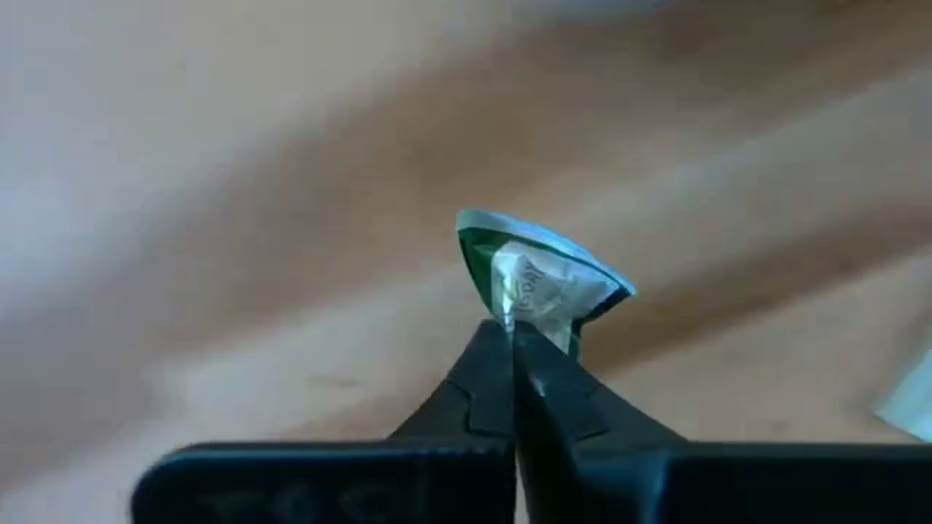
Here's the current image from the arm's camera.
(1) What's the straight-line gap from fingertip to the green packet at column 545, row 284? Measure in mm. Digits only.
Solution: 17
